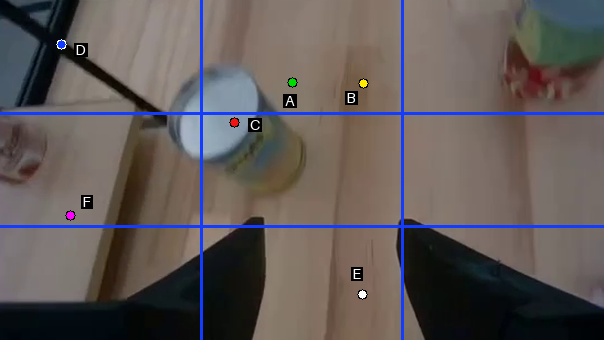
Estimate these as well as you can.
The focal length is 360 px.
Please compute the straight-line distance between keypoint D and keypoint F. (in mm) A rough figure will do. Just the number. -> 145
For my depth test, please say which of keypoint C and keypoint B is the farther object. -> keypoint B
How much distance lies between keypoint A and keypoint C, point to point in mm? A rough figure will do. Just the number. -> 131
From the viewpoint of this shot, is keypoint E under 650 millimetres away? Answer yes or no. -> yes
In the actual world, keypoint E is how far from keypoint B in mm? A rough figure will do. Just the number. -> 180
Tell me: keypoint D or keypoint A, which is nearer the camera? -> keypoint D
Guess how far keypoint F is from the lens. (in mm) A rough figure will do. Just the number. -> 314
